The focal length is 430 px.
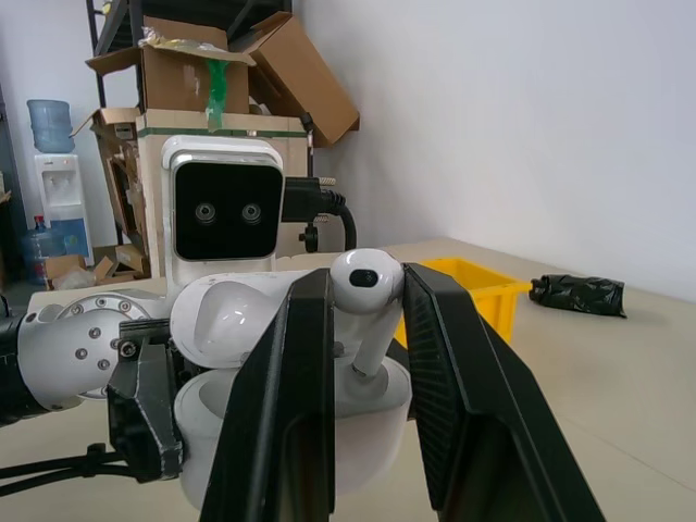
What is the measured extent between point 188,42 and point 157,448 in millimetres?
1039

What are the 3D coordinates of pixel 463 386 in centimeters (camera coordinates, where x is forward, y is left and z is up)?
(6.2, -1.8, -1.8)

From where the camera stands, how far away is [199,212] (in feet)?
0.504

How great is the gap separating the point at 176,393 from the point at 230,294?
0.028 metres

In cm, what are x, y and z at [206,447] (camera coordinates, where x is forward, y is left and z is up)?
(8.8, 2.8, -3.9)

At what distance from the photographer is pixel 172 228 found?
0.505 ft

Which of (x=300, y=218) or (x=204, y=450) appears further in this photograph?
(x=300, y=218)

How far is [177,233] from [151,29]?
1012 millimetres

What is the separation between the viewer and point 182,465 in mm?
91

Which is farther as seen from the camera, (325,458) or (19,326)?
(19,326)

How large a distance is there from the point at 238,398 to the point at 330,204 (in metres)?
0.137

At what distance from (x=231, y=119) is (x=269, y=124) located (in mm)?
90

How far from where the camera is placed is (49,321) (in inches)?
8.49

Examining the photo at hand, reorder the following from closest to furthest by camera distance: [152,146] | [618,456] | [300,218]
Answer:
[300,218] → [618,456] → [152,146]

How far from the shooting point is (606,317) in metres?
0.570

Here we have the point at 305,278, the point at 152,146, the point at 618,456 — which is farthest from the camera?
the point at 152,146

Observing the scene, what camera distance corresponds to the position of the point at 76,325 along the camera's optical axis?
0.692 feet

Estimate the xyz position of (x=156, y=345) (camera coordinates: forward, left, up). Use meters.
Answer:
(0.127, 0.055, -0.026)

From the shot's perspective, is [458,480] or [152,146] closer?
[458,480]

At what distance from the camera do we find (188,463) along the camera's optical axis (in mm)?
91

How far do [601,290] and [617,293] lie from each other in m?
0.018

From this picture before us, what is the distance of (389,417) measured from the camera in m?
0.096

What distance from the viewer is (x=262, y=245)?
16.9cm
